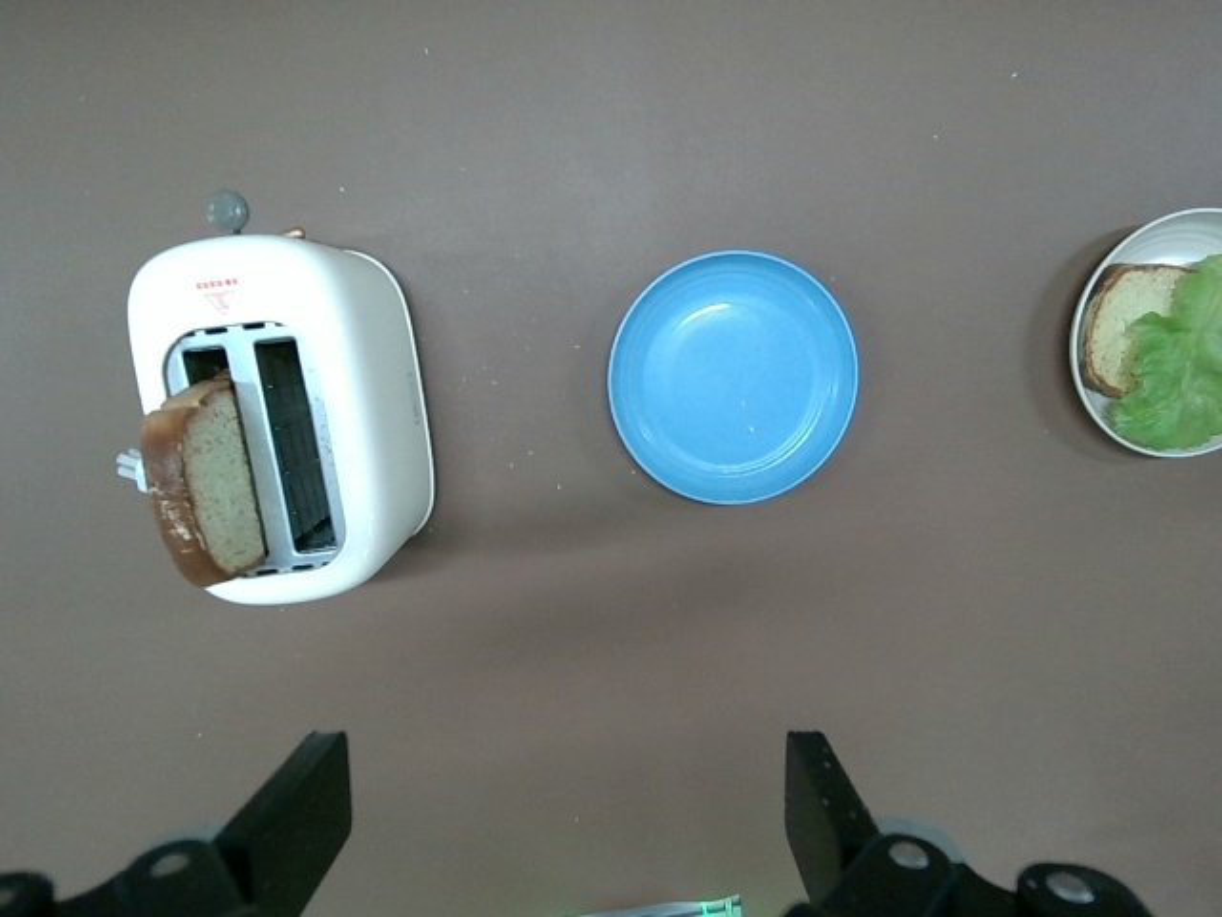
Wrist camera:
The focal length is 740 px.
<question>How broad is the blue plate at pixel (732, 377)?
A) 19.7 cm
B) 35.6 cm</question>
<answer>A) 19.7 cm</answer>
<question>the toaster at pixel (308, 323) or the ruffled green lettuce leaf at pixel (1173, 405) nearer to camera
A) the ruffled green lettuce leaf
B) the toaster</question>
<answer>B) the toaster</answer>
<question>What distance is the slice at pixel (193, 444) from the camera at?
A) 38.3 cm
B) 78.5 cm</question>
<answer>A) 38.3 cm</answer>
